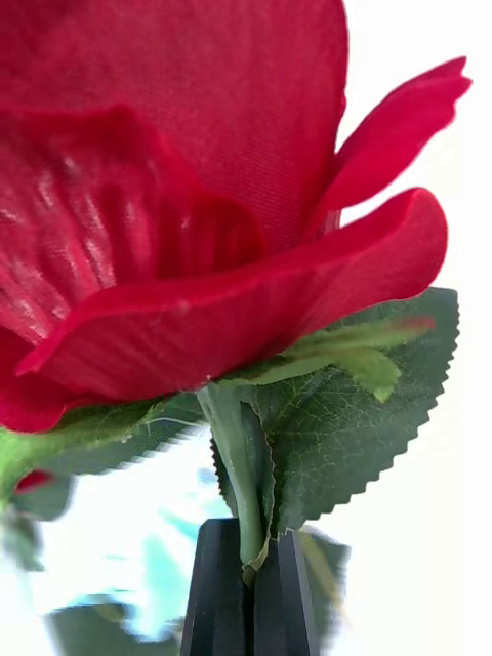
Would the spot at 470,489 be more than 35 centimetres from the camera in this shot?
no

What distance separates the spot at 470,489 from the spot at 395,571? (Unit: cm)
6.5 centimetres

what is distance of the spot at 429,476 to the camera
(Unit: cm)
20.6 centimetres

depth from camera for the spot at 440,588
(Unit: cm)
20.8 centimetres

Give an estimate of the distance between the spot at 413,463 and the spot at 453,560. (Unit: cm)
5.2 centimetres

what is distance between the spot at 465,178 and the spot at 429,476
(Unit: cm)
14.7 centimetres

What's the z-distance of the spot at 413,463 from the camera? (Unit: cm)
20.9 centimetres

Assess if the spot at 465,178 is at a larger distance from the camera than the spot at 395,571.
no

